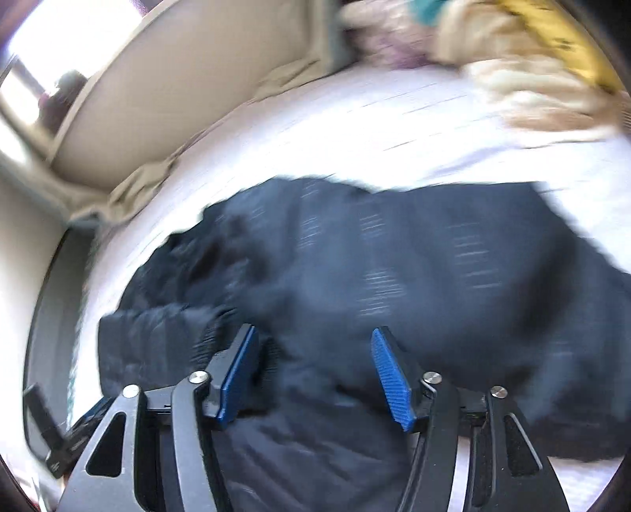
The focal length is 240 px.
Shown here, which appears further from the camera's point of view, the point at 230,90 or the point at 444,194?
the point at 230,90

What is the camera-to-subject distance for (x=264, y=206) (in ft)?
0.823

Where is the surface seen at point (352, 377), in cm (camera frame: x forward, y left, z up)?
(13.0, -2.3, -6.2)

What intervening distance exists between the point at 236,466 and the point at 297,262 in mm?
186

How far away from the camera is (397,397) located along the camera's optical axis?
0.076 meters

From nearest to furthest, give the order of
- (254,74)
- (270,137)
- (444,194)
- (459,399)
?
(459,399), (444,194), (270,137), (254,74)

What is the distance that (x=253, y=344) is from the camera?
10.9 centimetres

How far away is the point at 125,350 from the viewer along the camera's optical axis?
28.5cm

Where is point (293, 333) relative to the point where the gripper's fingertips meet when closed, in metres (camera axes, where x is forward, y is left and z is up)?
(0.043, 0.015, -0.010)

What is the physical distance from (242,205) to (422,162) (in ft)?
0.696

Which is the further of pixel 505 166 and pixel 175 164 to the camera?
pixel 175 164

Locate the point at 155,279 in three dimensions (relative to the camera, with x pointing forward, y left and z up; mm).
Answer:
(337, 253, -17)

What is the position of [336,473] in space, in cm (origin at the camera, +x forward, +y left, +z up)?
(11.4, -1.5, -13.0)

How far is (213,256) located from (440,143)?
0.311 m

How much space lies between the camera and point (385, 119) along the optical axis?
0.286 metres

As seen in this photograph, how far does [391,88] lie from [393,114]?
0.356ft

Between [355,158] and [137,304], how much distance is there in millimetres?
417

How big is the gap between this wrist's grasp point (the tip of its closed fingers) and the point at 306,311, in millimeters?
34

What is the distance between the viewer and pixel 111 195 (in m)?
0.678

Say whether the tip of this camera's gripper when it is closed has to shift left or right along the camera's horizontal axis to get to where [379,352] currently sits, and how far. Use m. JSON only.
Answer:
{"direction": "right", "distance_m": 0.030}

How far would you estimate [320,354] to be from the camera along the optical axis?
0.146m

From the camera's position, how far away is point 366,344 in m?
0.130

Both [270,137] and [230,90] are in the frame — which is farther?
[230,90]

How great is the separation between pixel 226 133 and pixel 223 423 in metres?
0.702

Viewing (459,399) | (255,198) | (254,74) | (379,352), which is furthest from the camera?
(254,74)

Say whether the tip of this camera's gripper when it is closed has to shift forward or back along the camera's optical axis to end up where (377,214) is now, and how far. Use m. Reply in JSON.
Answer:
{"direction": "forward", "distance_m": 0.051}

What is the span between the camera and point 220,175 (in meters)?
0.450
